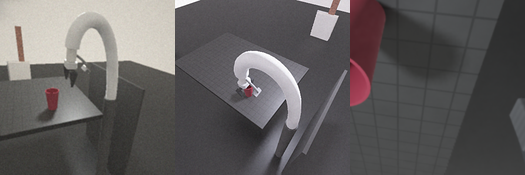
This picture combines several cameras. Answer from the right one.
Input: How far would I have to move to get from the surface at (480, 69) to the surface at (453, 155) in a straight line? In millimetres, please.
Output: 2057
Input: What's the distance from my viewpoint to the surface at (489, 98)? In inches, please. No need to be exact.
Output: 63
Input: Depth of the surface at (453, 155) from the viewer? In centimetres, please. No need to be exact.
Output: 227
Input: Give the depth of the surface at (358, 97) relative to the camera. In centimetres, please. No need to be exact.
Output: 21
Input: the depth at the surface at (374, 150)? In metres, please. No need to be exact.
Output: 0.53
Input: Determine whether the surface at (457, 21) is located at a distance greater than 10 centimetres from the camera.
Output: yes
